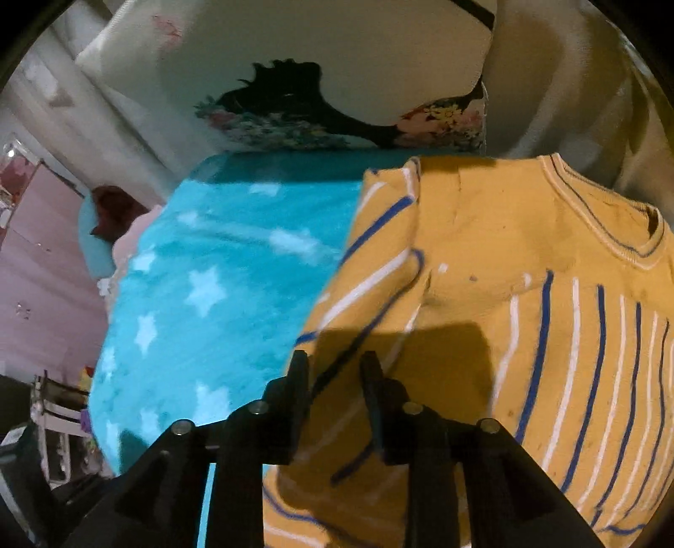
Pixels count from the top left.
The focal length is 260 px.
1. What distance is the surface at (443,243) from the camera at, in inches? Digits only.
6.0
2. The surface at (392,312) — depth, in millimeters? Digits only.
145
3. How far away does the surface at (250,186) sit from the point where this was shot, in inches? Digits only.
10.5
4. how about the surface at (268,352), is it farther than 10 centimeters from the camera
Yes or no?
Yes
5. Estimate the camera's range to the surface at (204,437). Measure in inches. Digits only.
2.7
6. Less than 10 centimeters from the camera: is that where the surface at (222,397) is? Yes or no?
No
